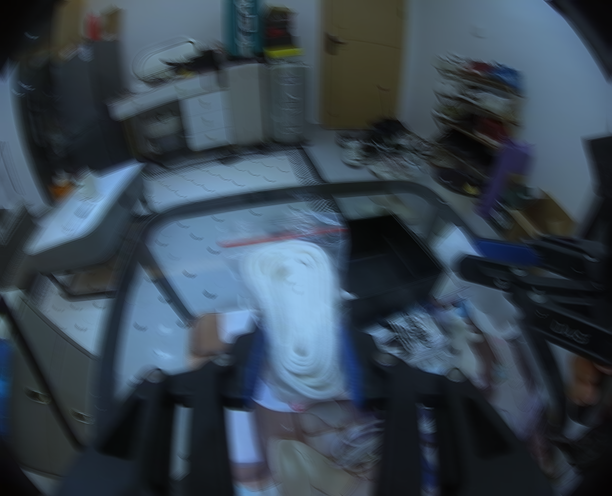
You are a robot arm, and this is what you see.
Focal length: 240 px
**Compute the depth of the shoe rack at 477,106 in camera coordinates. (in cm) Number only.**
95.6

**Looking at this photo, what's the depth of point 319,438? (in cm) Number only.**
17.1

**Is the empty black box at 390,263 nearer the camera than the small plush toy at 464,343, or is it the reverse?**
small plush toy

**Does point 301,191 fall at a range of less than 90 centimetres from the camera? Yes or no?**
Yes

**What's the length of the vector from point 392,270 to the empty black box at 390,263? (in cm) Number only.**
1.3

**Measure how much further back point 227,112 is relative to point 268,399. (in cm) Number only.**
130.4

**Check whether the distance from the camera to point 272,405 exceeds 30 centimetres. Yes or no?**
No

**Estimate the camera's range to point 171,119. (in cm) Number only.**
144.5

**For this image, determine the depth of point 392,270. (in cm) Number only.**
31.8

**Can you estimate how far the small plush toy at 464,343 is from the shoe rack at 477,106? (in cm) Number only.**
157.1

